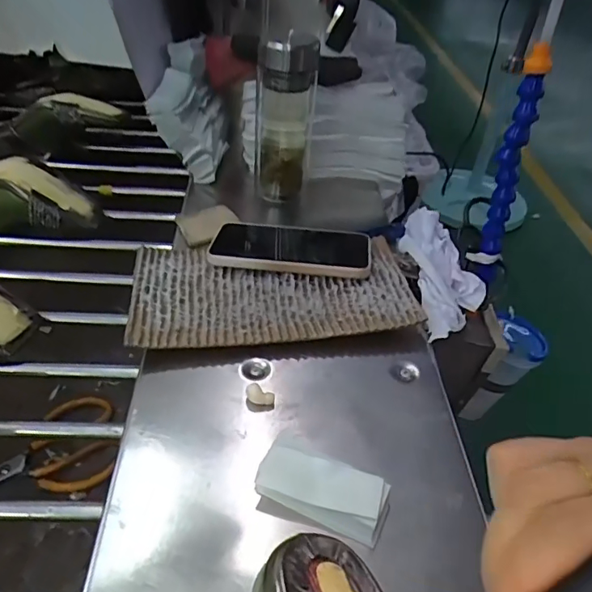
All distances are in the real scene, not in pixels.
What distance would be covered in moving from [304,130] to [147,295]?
29.3cm

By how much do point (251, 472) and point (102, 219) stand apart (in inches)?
14.37

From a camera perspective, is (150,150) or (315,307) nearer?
(315,307)

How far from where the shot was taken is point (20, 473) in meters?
0.55

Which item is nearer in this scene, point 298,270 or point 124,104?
point 298,270

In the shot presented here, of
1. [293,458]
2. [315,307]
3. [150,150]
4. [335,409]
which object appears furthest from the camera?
[150,150]

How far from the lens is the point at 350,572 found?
0.730 ft

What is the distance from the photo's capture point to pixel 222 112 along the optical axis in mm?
678

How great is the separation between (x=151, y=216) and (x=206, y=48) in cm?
23.7

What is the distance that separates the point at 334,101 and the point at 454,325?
0.33 m

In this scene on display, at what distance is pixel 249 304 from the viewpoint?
0.44m

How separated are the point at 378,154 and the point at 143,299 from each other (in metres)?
0.37

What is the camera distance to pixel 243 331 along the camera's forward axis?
41.5 centimetres

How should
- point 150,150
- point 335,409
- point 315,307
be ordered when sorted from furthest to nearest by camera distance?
point 150,150 > point 315,307 > point 335,409

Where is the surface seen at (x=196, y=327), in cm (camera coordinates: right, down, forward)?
(-8.4, 2.7, 41.6)

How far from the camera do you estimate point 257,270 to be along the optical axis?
1.549ft

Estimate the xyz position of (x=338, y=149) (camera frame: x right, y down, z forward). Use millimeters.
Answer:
(54, -186, 626)

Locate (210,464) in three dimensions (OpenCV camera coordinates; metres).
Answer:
(-0.104, 0.206, 0.602)

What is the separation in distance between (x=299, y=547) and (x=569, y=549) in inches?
4.49

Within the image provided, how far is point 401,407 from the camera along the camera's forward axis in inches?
15.16

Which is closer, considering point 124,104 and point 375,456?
point 375,456

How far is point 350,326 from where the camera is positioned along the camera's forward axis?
423mm

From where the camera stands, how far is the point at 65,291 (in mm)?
536
